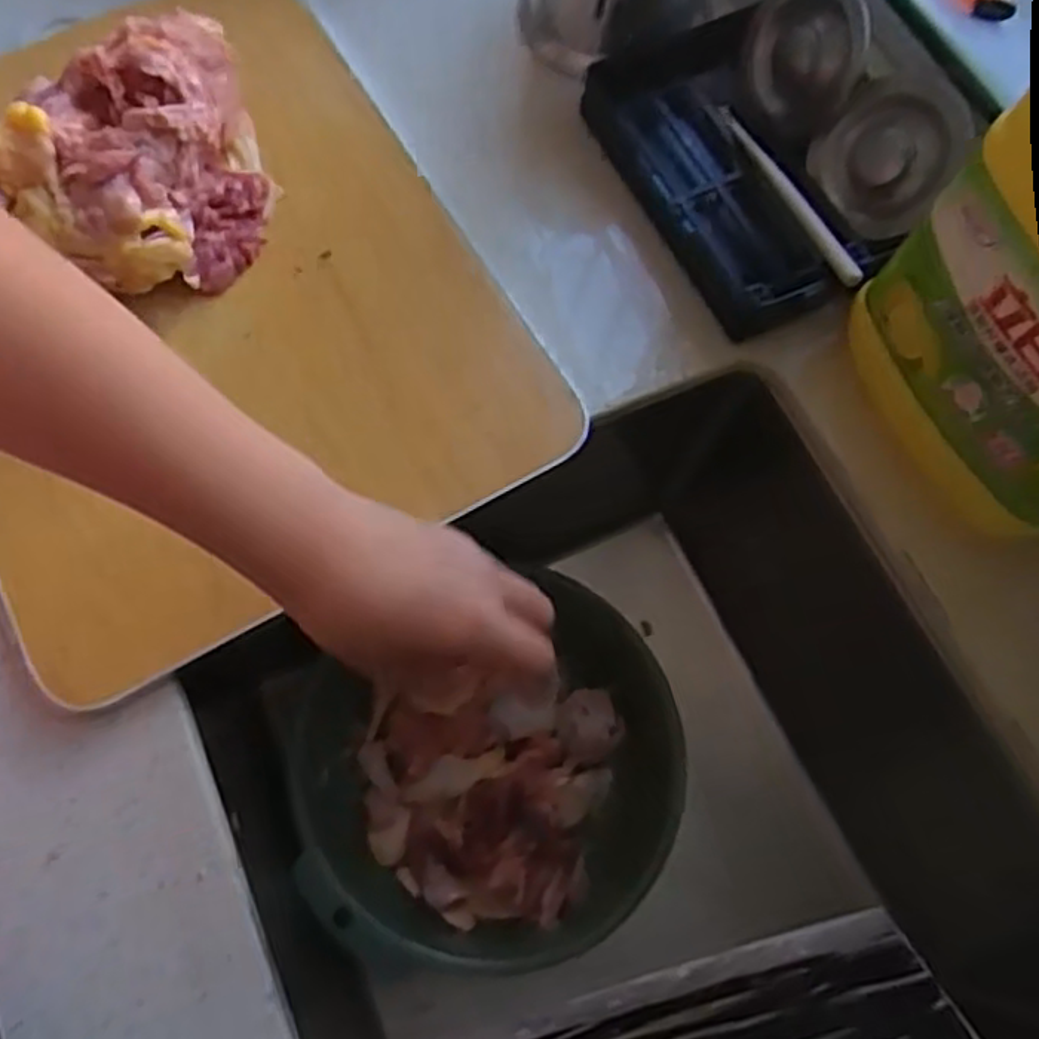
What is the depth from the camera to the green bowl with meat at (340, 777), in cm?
57.5
